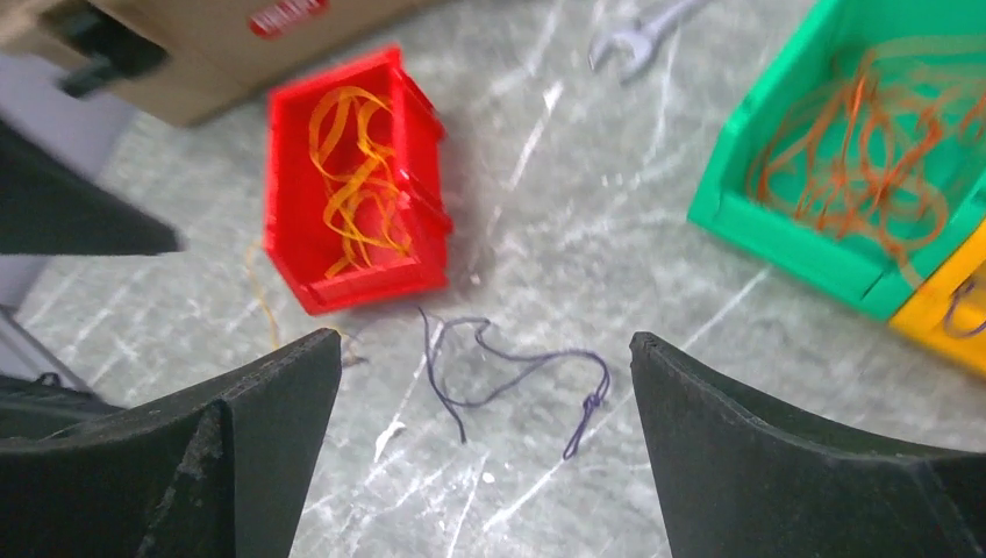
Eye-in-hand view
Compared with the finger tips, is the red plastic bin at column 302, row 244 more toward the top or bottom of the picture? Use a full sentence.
The red plastic bin at column 302, row 244 is closer to the top edge than the finger tips.
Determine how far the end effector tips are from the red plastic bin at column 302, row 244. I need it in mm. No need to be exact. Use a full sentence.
Right now, the red plastic bin at column 302, row 244 is 286 mm from the gripper tips.
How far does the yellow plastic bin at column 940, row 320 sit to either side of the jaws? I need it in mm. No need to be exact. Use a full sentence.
Centering the tool tip on the yellow plastic bin at column 940, row 320 calls for a sideways translation of 223 mm right.
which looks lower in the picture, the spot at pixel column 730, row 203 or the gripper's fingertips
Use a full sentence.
In the picture, the gripper's fingertips appear lower than the spot at pixel column 730, row 203.
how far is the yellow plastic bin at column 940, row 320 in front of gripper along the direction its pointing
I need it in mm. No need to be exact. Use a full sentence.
The remaining forward travel before the fingers are even with the yellow plastic bin at column 940, row 320 is 62 mm.
